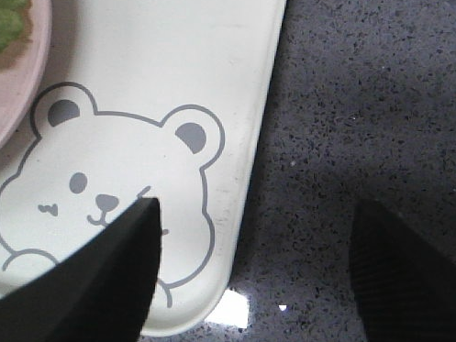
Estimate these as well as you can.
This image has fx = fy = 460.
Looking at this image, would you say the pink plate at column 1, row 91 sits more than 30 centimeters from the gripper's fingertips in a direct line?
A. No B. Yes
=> A.
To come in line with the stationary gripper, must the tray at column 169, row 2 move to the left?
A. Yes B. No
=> B.
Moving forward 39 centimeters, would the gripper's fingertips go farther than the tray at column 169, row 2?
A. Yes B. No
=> A.
